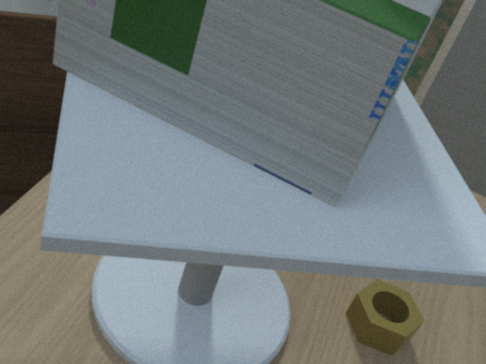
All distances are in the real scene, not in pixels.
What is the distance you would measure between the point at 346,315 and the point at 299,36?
24.0 centimetres

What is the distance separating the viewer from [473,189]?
1919mm

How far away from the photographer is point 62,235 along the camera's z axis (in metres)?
0.185

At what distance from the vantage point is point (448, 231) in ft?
0.779

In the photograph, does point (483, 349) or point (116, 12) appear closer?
point (116, 12)

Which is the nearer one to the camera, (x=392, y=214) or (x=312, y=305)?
(x=392, y=214)

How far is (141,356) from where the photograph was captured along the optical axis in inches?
12.78

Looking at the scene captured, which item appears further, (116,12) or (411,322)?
(411,322)

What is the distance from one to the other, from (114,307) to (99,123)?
5.77 inches

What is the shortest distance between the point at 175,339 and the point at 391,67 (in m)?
0.207

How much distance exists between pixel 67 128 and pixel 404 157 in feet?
0.466

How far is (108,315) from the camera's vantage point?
338 millimetres

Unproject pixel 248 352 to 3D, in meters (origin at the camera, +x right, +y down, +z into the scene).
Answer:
(0.003, 0.095, 0.345)

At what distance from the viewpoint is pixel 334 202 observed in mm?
228

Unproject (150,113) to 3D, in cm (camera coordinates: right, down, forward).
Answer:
(-3.6, -2.7, 24.3)

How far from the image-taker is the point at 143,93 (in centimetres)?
23.9

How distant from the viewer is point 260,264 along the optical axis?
0.669ft
